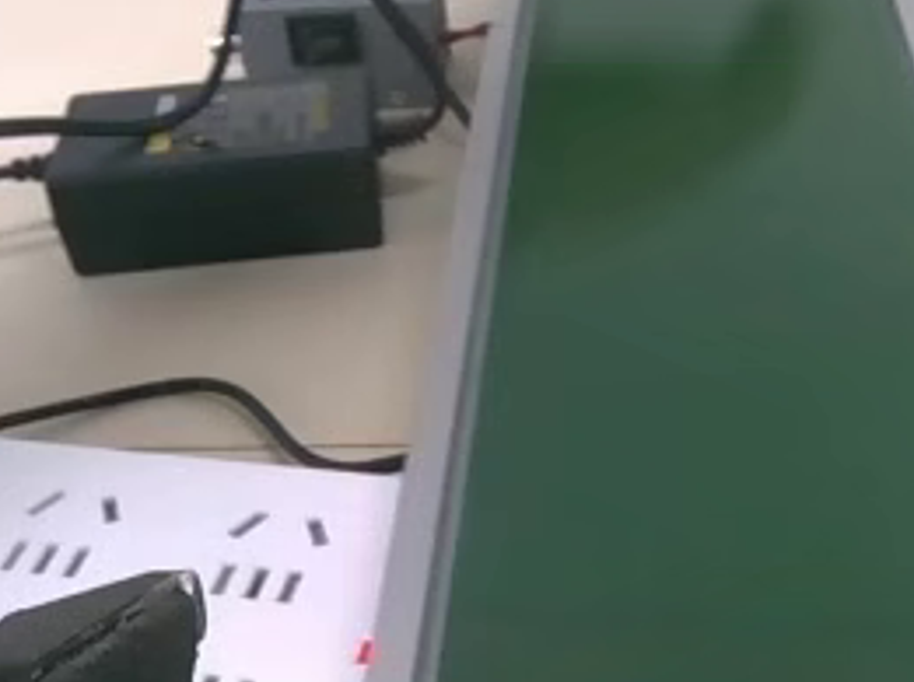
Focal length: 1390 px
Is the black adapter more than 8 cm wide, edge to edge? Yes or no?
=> No
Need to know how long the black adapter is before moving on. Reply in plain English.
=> Around 8.8 cm, longest side.
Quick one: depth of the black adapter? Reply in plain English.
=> The black adapter sits about 36.7 cm away.
